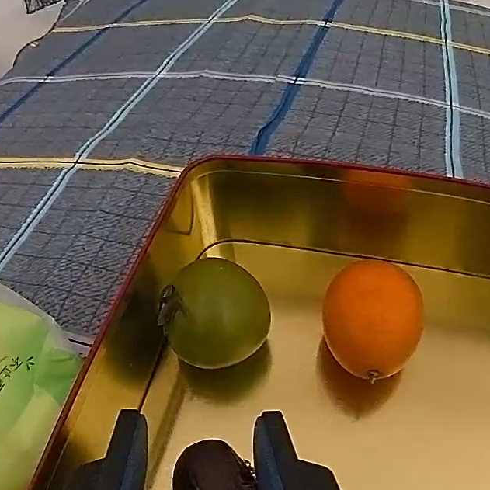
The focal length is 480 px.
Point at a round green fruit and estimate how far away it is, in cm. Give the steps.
Position in the image: (215, 310)
Edge pixels: (190, 264), (239, 362)
Apparent span = sqrt((239 - 190)**2 + (362 - 264)**2) = 110 px
Actual span ~ 3.6 cm
Depth = focal length * actual span / apparent span = 480 * 3.6 / 110 = 15.7 cm
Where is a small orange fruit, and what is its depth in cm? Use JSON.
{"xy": [375, 306], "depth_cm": 14.0}
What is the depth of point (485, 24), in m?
0.33
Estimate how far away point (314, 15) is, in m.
0.35
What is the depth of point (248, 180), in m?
0.17
